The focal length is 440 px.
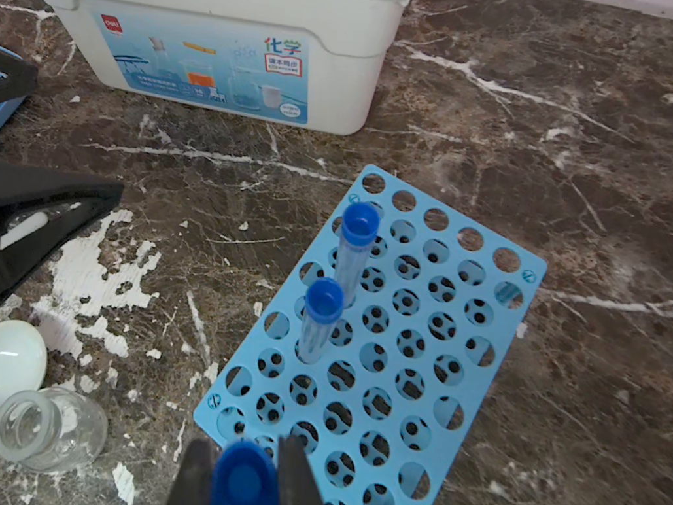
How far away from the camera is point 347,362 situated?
0.276 meters

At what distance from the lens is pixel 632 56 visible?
18.28 inches

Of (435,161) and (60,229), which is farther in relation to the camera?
(435,161)

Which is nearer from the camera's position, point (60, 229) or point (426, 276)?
point (60, 229)

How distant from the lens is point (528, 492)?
12.50 inches

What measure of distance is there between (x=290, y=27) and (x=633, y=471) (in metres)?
0.341

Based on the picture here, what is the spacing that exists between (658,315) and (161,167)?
15.58 inches

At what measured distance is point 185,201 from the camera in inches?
14.47

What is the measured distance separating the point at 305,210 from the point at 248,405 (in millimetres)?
166

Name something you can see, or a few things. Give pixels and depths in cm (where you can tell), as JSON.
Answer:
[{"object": "bench", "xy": [634, 227], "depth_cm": 39.5}, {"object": "blue perforated rack", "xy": [492, 296], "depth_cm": 30.0}, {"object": "white shallow dish", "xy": [2, 364], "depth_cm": 28.6}, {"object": "clear small beaker", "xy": [50, 428]}]

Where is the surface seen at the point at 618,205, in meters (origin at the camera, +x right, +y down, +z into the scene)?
(0.214, -0.038, 0.402)

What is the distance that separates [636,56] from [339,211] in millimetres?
342

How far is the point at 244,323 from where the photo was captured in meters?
0.334

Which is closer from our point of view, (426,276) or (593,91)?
(426,276)

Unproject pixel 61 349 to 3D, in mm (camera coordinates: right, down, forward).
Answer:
(-214, 72, 311)

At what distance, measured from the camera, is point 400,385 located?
0.923 feet

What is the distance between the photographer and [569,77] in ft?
1.475

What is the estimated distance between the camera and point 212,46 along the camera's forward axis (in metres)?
0.317
